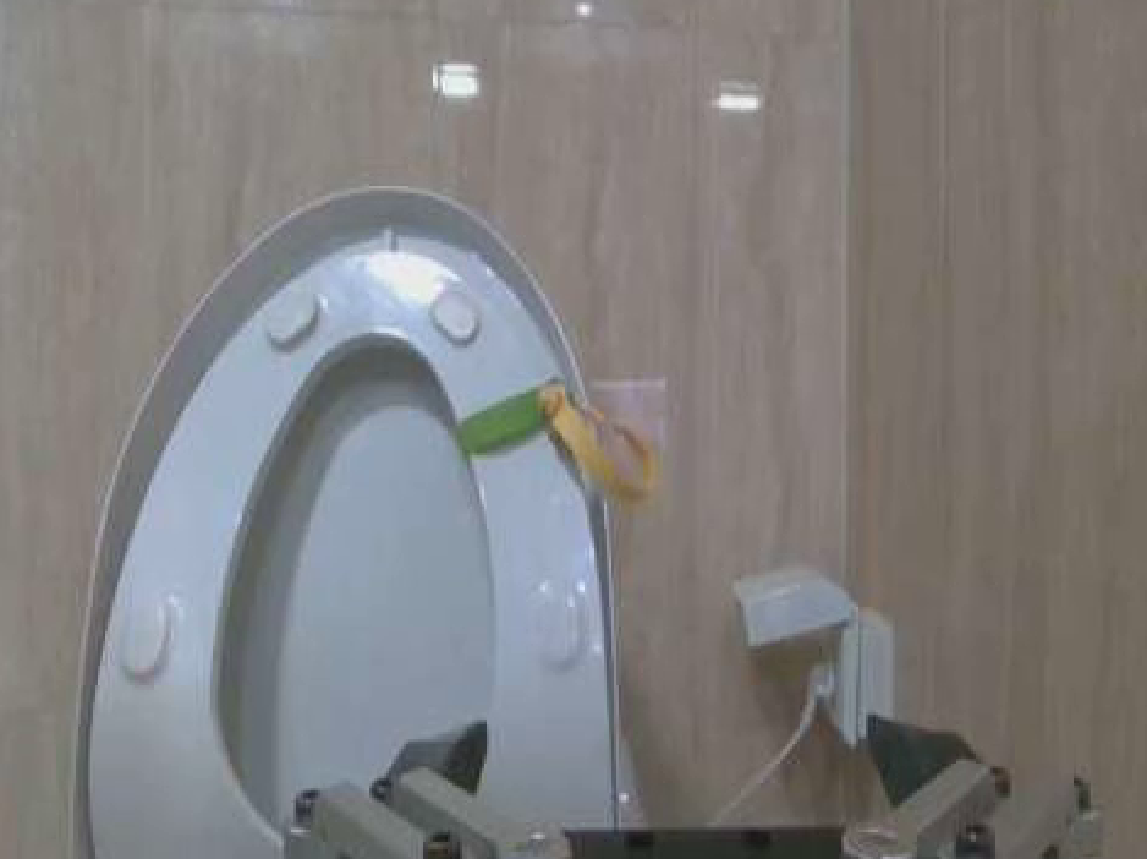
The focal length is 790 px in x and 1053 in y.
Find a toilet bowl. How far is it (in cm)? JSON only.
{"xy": [326, 588], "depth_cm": 63.3}
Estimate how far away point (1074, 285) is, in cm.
51.5
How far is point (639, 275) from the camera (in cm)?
94.3
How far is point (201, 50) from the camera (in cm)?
88.8
